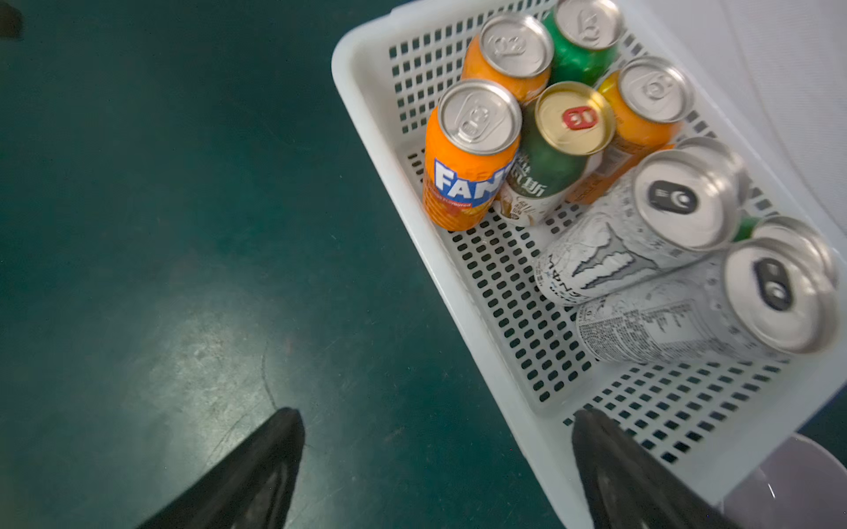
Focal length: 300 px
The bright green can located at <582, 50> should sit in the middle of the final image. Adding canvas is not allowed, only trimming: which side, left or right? left
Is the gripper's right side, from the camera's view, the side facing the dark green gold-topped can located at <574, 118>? yes
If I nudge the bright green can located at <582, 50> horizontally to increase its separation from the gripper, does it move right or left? right
